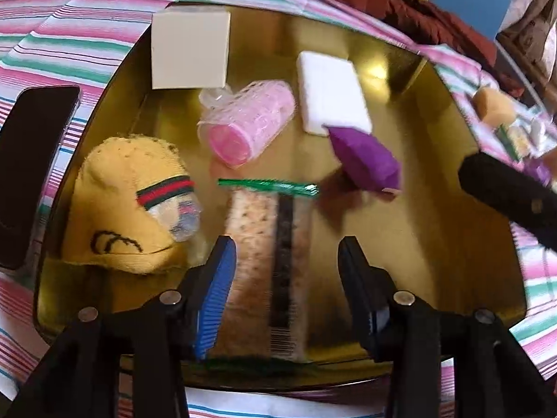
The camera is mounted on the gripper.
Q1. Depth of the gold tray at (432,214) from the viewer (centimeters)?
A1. It's roughly 21.5 cm from the lens.

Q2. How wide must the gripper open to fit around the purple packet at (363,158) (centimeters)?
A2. It's about 3.2 cm across.

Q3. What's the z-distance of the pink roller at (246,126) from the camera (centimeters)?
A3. Depth: 16.8 cm.

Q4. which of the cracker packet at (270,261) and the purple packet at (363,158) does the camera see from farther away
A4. The purple packet is further away.

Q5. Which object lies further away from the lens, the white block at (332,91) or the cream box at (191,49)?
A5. The farther one is the white block.

